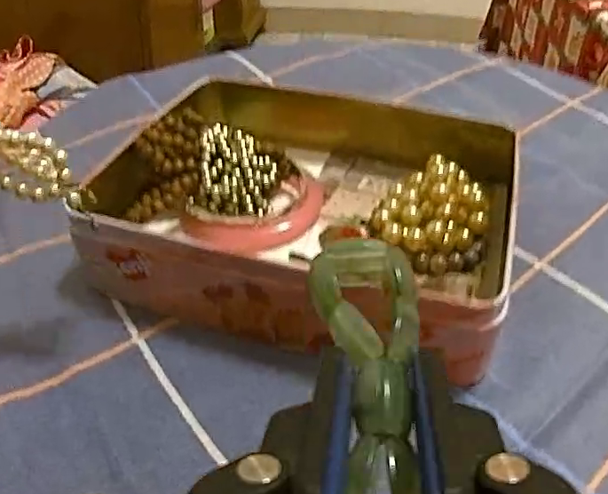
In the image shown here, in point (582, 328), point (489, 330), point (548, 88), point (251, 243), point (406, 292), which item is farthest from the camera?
point (548, 88)

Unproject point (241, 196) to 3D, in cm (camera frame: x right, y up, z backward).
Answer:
(-3.2, 2.6, -27.9)

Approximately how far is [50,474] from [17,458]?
1.6 centimetres

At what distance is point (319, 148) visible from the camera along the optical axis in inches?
13.58

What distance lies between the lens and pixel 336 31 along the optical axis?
2238 millimetres

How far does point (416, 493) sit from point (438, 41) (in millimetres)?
2354

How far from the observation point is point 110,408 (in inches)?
8.13

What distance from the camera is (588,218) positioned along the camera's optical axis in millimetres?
292

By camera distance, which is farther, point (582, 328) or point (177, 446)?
point (582, 328)

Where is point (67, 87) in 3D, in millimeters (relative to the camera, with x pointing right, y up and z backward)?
(-562, 361, -1149)

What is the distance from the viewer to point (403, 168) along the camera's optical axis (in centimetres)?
33.1

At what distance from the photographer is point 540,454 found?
0.183 m

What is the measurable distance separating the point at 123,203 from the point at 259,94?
0.110 metres

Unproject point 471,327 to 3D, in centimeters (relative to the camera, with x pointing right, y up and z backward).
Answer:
(6.0, -2.9, -18.8)

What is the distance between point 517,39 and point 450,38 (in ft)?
3.610

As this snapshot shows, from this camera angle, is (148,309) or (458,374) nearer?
(458,374)

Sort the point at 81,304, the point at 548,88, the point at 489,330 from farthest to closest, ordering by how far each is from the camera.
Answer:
the point at 548,88, the point at 81,304, the point at 489,330

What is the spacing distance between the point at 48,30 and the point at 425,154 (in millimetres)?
1190

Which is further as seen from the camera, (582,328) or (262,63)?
(262,63)

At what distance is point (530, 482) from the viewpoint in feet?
0.231

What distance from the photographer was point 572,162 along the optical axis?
0.338m

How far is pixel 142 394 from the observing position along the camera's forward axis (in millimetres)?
213

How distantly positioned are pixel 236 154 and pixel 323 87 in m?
0.162
